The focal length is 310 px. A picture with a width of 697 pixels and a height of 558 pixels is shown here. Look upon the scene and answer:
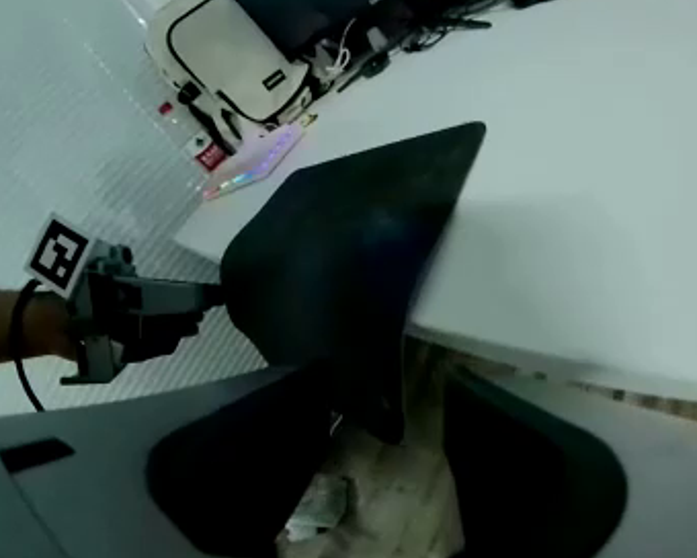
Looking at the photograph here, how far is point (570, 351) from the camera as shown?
0.10 metres

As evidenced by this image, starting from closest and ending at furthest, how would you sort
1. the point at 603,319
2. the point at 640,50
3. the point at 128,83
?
the point at 603,319, the point at 640,50, the point at 128,83

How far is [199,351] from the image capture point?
793mm

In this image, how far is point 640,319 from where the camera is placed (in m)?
0.08

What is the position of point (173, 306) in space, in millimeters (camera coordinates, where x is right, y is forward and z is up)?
(-176, 300, -33)

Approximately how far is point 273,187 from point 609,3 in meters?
0.45

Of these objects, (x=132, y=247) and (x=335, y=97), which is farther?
(x=132, y=247)

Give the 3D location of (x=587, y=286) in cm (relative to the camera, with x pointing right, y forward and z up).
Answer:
(9.2, 10.2, -0.7)

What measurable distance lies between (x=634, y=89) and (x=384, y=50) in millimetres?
490

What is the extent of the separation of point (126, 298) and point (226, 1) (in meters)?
0.64

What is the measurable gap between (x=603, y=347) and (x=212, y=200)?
70.5 cm

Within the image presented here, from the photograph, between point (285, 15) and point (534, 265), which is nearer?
point (534, 265)

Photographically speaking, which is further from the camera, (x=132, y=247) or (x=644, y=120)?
(x=132, y=247)

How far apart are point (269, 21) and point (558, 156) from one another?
0.68 metres

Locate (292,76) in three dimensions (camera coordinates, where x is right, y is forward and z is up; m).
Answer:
(-0.138, 0.599, 0.445)

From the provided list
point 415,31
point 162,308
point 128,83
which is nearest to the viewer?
point 162,308

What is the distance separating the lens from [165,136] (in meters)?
0.68

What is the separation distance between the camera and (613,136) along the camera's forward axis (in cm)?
11.6

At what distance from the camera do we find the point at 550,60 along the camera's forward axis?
0.589ft

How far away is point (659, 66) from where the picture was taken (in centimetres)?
10.6

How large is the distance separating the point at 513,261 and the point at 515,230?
0.02 metres

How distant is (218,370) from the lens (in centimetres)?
82.4

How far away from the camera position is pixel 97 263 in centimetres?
29.9
